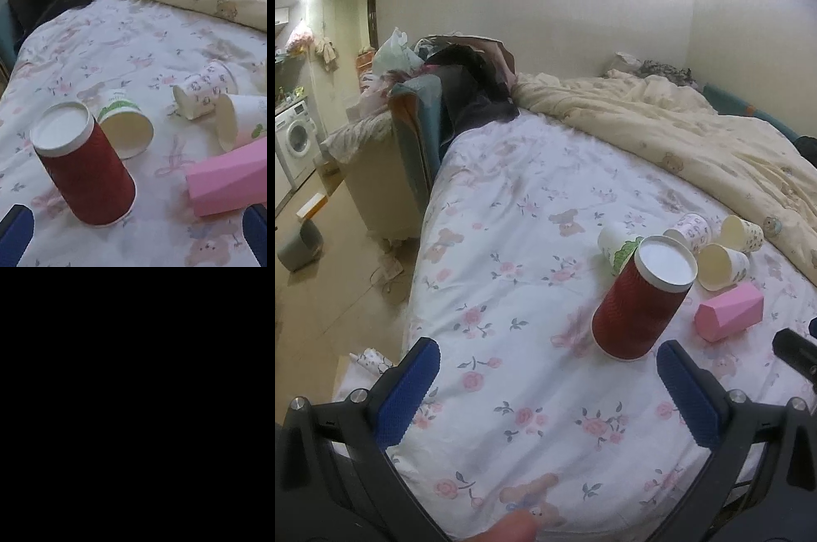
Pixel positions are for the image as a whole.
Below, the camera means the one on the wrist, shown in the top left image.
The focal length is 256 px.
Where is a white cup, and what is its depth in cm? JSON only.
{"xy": [252, 117], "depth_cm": 26.4}
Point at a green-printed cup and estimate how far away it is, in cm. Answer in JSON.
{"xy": [125, 124], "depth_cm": 30.8}
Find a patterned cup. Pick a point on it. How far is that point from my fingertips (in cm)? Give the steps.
Where the fingertips would meet: pixel (140, 204), depth ≈ 12.9 cm
Patterned cup: pixel (204, 90), depth ≈ 31.9 cm
Ahead = object depth − fingertip depth = 31.9 − 12.9 = 19.0 cm
Right of the fingertips ≈ 8.5 cm
Down from the fingertips ≈ -9.2 cm
Straight-line distance = √(ahead² + right² + down²) = √(19.0² + 8.5² + (-9.2)²) = 22.8 cm
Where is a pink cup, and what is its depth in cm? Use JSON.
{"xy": [235, 176], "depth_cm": 22.5}
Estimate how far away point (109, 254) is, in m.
0.249
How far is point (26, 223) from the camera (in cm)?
10.3
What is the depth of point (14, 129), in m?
0.409
